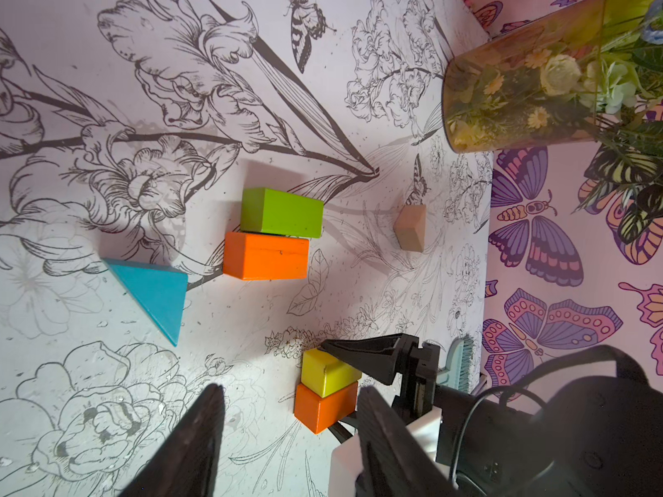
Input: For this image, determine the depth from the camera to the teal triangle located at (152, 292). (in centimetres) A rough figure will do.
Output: 15
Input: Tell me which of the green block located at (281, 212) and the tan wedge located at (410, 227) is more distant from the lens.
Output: tan wedge
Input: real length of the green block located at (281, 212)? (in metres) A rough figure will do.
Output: 0.07
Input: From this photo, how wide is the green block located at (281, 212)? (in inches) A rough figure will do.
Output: 1
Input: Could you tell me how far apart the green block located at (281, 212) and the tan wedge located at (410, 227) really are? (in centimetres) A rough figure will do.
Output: 21
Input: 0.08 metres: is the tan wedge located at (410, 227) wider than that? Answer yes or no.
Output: no
